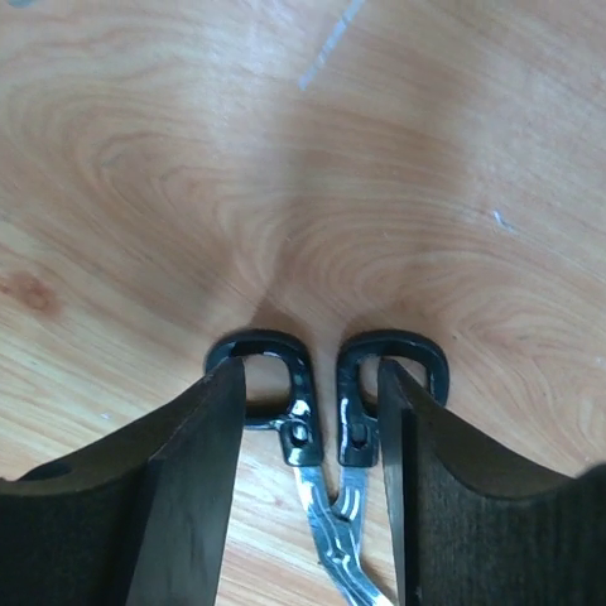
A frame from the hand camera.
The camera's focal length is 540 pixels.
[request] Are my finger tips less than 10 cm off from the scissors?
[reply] Yes
